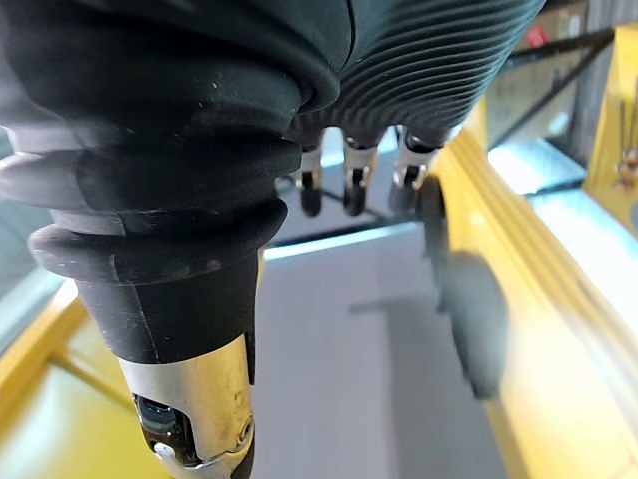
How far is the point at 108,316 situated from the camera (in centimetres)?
6.3

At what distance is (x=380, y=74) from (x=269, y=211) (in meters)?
0.04

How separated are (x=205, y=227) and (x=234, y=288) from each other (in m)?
0.02

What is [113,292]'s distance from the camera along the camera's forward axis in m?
0.06

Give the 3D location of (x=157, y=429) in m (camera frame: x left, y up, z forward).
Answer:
(0.042, -0.049, 0.076)

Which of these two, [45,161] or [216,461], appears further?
[216,461]

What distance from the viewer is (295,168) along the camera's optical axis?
0.237 feet

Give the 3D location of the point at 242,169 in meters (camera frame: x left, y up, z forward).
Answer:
(0.014, 0.013, 0.057)

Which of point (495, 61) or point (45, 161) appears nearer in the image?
point (45, 161)

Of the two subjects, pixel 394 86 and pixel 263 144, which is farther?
pixel 394 86

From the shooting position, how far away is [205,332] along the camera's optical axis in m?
0.07

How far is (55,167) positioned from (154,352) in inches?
1.65

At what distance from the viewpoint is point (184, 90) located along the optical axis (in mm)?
45

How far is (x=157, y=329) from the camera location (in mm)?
64

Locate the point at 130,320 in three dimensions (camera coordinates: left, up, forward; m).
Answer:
(0.040, -0.017, 0.063)

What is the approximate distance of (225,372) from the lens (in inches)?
3.02

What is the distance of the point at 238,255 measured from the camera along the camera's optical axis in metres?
0.06

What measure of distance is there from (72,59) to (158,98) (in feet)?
0.03

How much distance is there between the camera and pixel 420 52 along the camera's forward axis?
0.233 feet

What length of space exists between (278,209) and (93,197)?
0.04 meters
